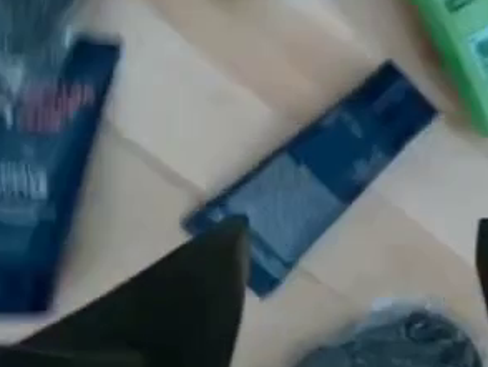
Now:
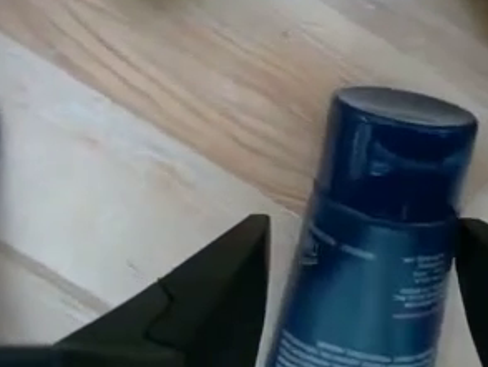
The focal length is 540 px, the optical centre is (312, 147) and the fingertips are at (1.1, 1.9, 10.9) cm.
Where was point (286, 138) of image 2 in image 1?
[300, 83]
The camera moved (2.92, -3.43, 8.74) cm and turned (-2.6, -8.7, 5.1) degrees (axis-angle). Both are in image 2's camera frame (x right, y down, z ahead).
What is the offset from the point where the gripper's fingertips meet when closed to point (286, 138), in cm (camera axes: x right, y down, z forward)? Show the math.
Same point in image 1: (300, 83)
Lens distortion: small
Without the rotation = (300, 83) rotated by (2.6, 8.7, -5.1) degrees = (376, 55)
Shift in x = 376 - 286 = 90 px
Pixels from centre = 376 - 312 = 64 px
Depth = (focal length * move right - pixels from centre * move ahead) / shift = (540 * 2.92 - 64 * 8.74) / 90 = (1576.8 - 559.36) / 90 = 1017.44 / 90 = 11.3 cm
Right of the camera = (x - centre x) * depth / focal length = (286 - 312) * 11.3 / 540 = -0.5 cm
Down from the camera = (y - centre y) * depth / focal length = (138 - 147) * 11.3 / 540 = -0.2 cm
From the fingertips = (right, down, depth) - fingertips = (-0.5, -0.2, 11.3) - (1.1, 1.9, 10.9) = (-1.6, -2.1, 0.4) cm
If I closed now, would that point be between the fingertips? maybe
